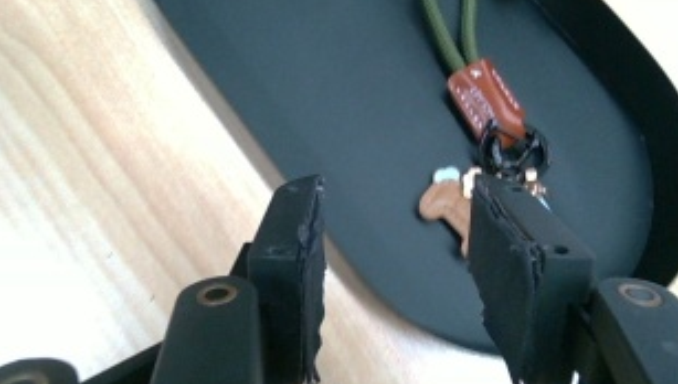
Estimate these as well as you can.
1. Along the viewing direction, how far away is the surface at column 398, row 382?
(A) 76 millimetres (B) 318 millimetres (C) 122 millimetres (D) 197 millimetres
(D) 197 millimetres
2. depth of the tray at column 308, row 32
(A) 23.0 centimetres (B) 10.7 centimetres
(A) 23.0 centimetres
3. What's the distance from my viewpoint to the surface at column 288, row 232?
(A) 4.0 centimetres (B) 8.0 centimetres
(B) 8.0 centimetres
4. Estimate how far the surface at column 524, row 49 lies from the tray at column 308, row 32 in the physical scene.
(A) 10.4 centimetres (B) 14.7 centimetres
(A) 10.4 centimetres
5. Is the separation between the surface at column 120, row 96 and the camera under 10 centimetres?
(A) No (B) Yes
(A) No
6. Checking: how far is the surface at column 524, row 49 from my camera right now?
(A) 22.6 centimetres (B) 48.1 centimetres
(A) 22.6 centimetres
